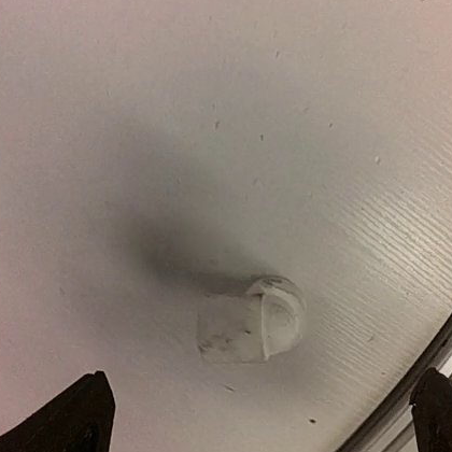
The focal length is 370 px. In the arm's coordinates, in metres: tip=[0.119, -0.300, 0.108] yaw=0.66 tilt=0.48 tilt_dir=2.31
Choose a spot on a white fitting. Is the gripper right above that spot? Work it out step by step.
White fitting: pixel (251, 326)
Where the gripper would land: (275, 331)
Offset right in the picture: about -0.011 m
Offset up in the picture: about 0.004 m
Picture right, in the arm's axes = (cos(yaw), sin(yaw)) = (cos(0.66), sin(0.66)) = (0.790, 0.613)
Picture up, in the arm's axes = (-sin(yaw), cos(yaw)) = (-0.613, 0.790)
Move = offset right * picture right + offset up * picture up = -0.011 * (0.790, 0.613) + 0.004 * (-0.613, 0.790) = (-0.011, -0.004) m
New position = tip + move = (0.119, -0.300) + (-0.011, -0.004) = (0.108, -0.304) m
Distance to move = sqrt((-0.011)^2 + (-0.004)^2) = 0.012 m
Lined up (within 0.02 m)? 0.012 < 0.02, so yes
